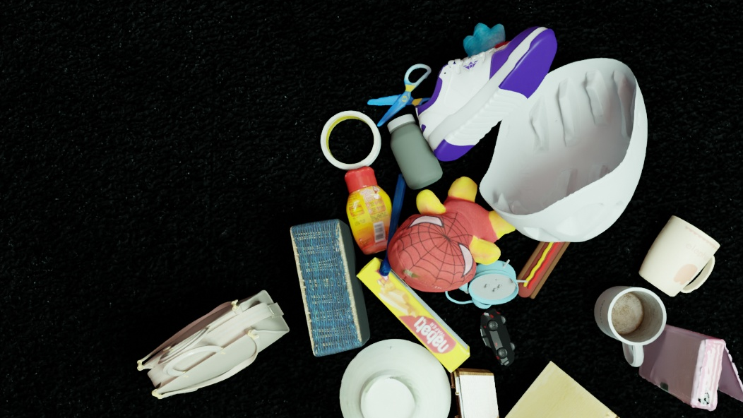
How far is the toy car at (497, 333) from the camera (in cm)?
100.5
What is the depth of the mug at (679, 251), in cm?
99.1
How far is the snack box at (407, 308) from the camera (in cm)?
98.2
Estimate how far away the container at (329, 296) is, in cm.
96.0
